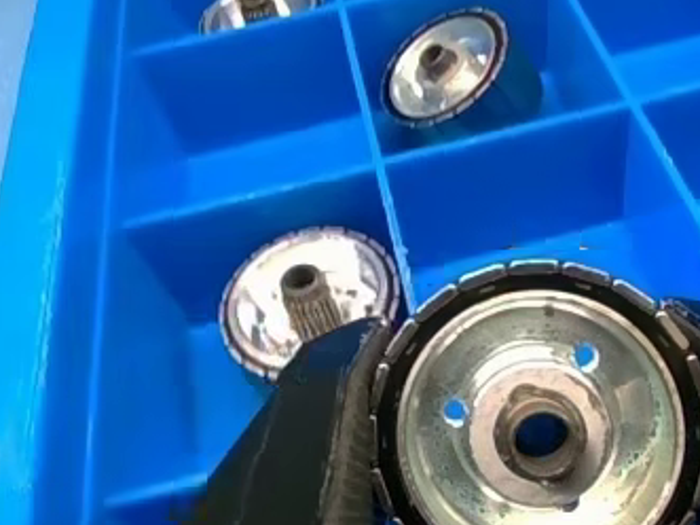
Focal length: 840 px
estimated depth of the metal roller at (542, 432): 0.096 meters
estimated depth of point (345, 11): 0.192 meters
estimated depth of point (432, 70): 0.188 meters
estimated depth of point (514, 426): 0.096 meters
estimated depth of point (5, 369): 0.121 meters
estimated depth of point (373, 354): 0.100 meters
